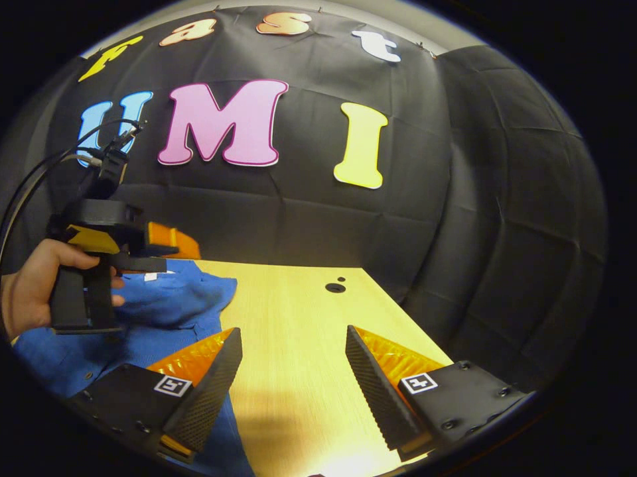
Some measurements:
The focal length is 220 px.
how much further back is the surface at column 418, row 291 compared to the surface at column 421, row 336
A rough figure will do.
460 mm
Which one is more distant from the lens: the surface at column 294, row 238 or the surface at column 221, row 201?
the surface at column 294, row 238
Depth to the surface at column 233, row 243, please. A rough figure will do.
602 mm
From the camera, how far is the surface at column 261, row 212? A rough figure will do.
585 mm
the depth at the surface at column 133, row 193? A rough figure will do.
458 mm
